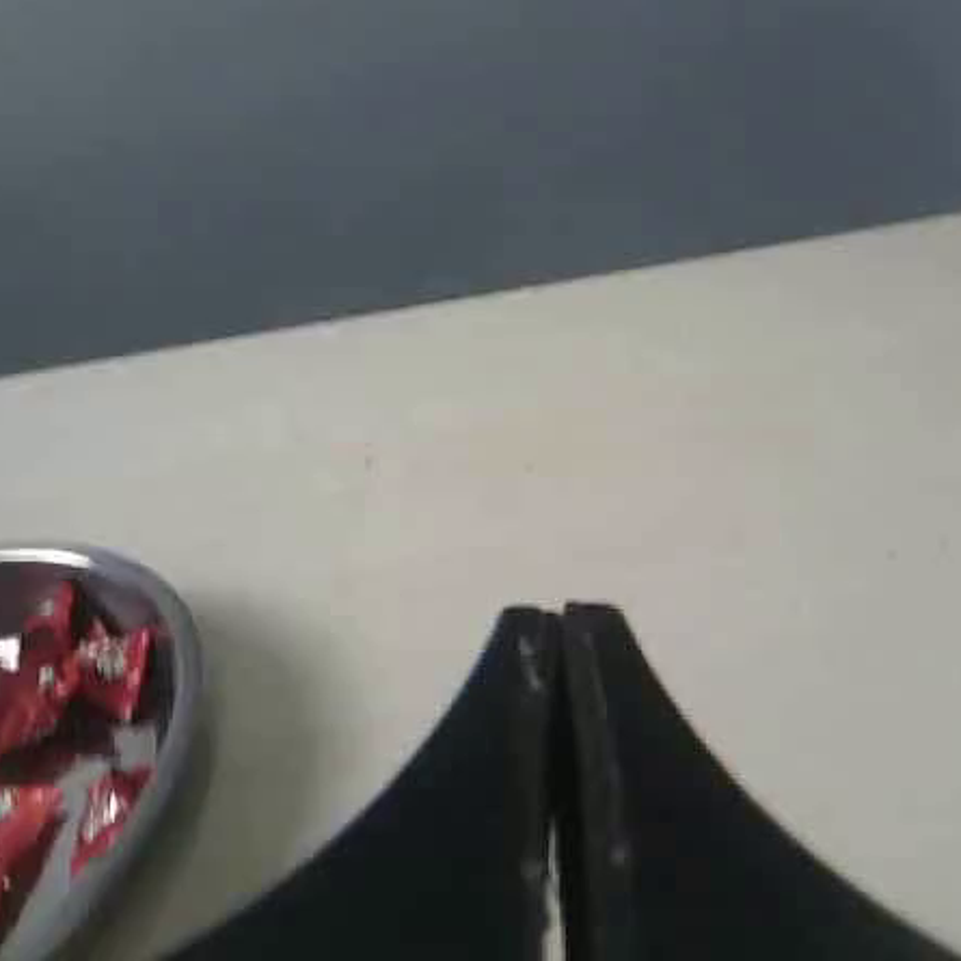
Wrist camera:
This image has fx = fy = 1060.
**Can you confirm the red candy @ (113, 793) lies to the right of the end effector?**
Nope.

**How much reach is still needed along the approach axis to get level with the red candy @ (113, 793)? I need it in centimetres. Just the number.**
18.8

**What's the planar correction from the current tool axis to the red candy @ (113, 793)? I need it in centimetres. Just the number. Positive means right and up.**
-14.8, -17.4

